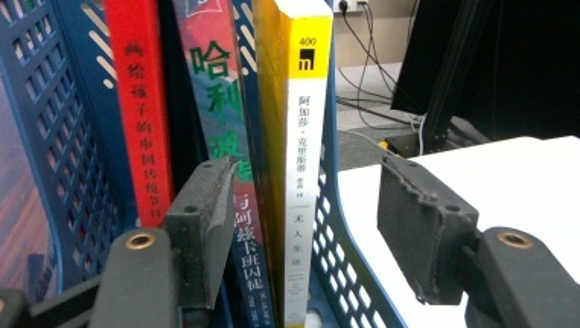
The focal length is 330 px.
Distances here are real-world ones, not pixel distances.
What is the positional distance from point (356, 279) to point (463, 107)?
1488 mm

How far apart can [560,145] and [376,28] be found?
4.126 ft

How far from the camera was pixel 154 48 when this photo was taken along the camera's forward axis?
0.09 metres

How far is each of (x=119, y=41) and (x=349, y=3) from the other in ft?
5.12

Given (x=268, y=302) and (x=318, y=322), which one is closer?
(x=268, y=302)

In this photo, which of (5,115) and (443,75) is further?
(443,75)

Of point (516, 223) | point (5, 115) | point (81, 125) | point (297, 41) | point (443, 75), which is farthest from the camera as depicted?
point (443, 75)

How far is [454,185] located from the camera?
400 mm

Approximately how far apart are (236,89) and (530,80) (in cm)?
138.9

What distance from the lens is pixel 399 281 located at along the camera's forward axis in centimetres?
28.8

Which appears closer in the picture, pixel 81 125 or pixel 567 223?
pixel 81 125

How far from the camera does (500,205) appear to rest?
1.229 ft

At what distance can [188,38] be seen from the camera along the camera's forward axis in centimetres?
9.9

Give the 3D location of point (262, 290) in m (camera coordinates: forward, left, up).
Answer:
(0.182, 0.015, -0.069)

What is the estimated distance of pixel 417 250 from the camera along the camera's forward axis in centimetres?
8.3

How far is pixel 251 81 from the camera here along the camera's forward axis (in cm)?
29.9

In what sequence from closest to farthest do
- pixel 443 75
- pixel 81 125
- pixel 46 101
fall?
pixel 46 101 < pixel 81 125 < pixel 443 75

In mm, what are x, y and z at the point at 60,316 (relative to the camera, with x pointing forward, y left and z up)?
(59, 42, -28)

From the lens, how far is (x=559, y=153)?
0.47 m

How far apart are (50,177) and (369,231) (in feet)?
0.88

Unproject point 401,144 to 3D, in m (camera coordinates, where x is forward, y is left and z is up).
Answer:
(1.625, -0.541, 0.097)

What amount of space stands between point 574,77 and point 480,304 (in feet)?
4.36

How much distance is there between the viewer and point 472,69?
1352 mm
